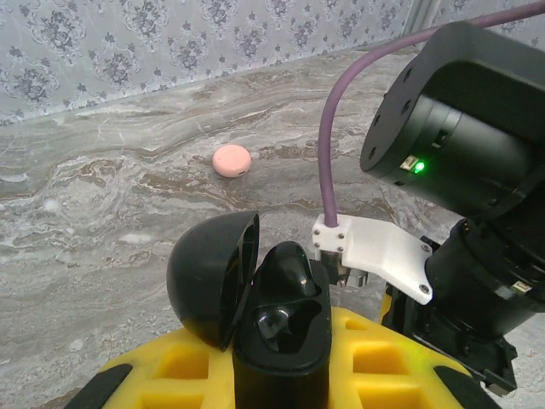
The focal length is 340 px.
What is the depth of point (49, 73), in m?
0.47
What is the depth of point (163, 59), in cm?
53.7
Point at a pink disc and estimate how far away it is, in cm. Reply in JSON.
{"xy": [231, 161], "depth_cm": 42.0}
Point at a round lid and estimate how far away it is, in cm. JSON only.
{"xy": [209, 276], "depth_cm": 6.3}
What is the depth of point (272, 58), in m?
0.65
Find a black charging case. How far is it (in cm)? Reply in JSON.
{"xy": [281, 345], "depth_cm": 7.3}
